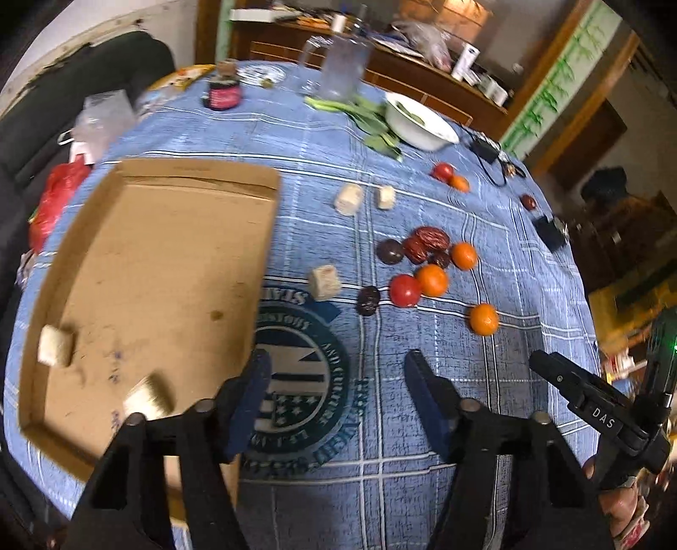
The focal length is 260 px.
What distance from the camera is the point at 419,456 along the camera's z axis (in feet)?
0.58

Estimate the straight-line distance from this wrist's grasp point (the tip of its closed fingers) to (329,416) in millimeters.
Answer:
82

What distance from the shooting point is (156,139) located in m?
0.24

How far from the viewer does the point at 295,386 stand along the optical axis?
185 mm

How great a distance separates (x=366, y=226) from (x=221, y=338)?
0.19m

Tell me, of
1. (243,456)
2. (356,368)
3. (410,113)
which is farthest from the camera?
(410,113)

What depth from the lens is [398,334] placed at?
22.8 centimetres

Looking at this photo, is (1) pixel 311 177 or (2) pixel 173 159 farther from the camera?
(1) pixel 311 177

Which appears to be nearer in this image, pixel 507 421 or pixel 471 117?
pixel 507 421

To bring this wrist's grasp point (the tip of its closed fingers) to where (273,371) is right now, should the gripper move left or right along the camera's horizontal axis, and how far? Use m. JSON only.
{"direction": "left", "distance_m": 0.049}

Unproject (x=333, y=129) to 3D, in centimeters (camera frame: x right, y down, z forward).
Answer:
(-0.6, -23.9, 35.0)

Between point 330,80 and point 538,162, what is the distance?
98.4 cm

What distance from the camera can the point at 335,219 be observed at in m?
0.27

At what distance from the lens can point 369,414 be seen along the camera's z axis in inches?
7.43

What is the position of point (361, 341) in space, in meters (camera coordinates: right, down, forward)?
(0.020, 0.047, 0.215)

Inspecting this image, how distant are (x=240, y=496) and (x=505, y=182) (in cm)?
67.3

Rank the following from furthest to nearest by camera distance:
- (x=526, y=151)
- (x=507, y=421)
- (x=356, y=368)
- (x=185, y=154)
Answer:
(x=526, y=151), (x=185, y=154), (x=356, y=368), (x=507, y=421)

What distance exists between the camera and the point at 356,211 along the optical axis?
0.27 m

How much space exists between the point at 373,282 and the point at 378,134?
0.28 metres

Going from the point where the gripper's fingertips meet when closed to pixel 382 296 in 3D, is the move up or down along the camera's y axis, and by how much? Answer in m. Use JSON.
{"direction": "up", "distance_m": 0.024}

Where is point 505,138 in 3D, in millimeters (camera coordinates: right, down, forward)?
(753, -658, 851)

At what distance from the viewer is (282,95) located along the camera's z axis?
15.10 inches

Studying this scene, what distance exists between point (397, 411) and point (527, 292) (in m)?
0.26

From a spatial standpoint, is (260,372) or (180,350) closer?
(260,372)

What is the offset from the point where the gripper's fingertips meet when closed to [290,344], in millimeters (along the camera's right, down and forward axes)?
(-37, 12, 69)

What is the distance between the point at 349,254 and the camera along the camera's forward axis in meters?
0.25

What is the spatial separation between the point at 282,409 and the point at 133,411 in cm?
11.0
